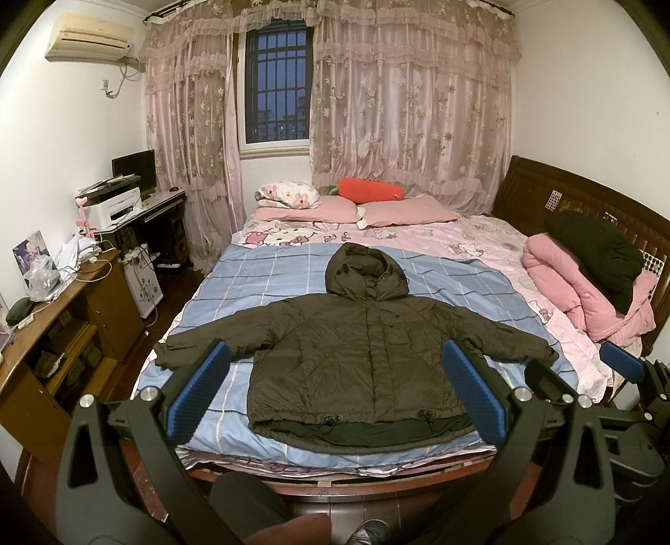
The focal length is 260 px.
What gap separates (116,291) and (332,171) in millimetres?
1680

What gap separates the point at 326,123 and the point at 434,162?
34.68 inches

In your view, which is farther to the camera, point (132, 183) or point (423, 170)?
point (423, 170)

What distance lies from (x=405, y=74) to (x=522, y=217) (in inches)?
55.69

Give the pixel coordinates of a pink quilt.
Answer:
[586,294]

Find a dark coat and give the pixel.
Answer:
(595, 256)

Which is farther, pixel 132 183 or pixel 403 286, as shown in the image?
pixel 132 183

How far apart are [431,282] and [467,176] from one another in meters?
1.359

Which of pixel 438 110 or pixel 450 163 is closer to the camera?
pixel 438 110

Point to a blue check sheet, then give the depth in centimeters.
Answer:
(272, 273), 107.4 centimeters

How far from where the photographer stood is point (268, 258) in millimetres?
1199

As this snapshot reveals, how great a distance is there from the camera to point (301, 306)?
83.4cm

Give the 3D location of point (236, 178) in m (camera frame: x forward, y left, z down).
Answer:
(1.854, 0.779, -0.692)

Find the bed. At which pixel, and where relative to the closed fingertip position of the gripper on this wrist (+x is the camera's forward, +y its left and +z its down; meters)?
[419, 472], offset (0.388, -0.234, 0.538)

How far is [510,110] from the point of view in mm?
1532

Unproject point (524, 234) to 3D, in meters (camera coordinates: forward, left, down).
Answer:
(1.576, -1.444, -0.246)

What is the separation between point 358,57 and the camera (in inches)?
55.02

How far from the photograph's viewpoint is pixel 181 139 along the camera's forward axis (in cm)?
161.9

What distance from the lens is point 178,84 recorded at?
137.3cm

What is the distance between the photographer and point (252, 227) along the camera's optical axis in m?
1.564

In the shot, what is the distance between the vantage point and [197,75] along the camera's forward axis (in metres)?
1.332

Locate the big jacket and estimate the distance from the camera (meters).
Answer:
(360, 369), 0.616 meters
